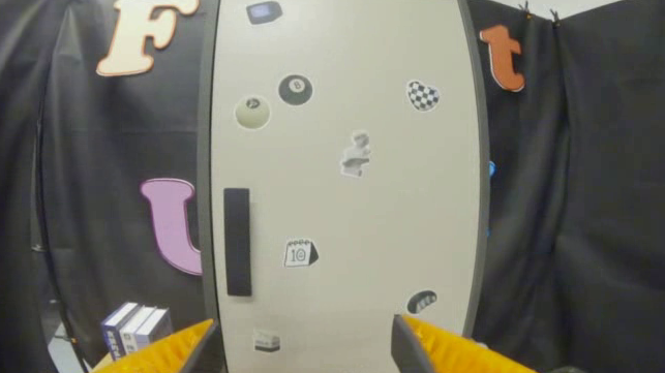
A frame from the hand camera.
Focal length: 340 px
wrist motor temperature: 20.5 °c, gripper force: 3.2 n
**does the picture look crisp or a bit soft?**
a bit soft

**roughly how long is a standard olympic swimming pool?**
it's 50 meters long.

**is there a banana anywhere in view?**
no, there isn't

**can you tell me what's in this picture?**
a pale door with a dark handle and scattered stickers stands in front of black curtains with colorful letters on them, with orange gripper fingers at the bottom.

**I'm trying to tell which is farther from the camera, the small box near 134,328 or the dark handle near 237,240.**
The small box

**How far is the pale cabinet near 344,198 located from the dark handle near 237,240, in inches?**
Around 5.6 inches

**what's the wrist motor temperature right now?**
20.5 °c

